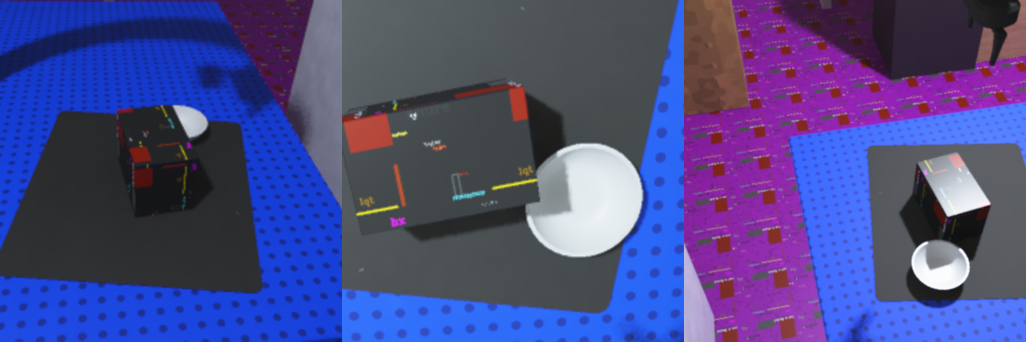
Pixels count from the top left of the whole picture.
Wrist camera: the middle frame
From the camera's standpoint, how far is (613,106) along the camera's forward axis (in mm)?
471

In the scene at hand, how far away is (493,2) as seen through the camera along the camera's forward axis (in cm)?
44.0

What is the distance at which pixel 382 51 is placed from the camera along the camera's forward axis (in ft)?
1.423

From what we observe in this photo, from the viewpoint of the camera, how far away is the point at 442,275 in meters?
0.477

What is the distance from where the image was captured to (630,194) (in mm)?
468

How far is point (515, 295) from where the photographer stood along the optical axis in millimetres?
491

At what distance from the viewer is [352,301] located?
0.470 meters

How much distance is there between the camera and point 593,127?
0.472 metres
